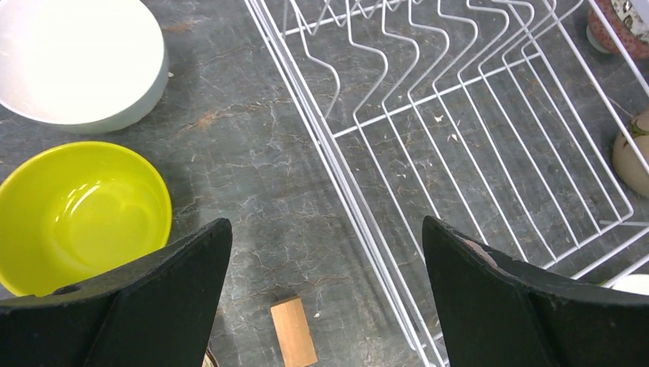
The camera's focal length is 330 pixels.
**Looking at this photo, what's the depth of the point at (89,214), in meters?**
Maybe 0.260 meters.

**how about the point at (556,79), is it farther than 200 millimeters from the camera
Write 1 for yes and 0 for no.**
1

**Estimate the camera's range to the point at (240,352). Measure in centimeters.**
I'd say 26.6 centimeters.

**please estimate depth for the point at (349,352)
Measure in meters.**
Somewhere near 0.280 meters.

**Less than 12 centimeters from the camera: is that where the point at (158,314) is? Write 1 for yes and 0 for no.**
1

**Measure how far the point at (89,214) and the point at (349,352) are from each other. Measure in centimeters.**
They're about 24.0 centimeters apart.

